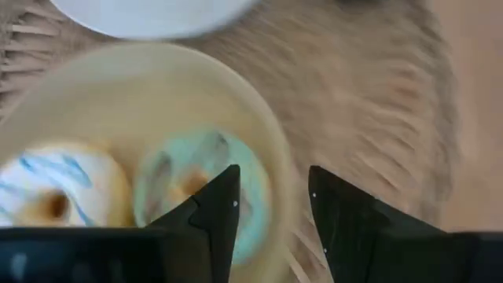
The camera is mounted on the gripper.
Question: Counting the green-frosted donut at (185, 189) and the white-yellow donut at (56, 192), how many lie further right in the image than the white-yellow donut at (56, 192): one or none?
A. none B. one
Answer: B.

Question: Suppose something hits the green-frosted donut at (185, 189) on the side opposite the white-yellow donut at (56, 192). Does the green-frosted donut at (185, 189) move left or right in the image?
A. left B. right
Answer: A.

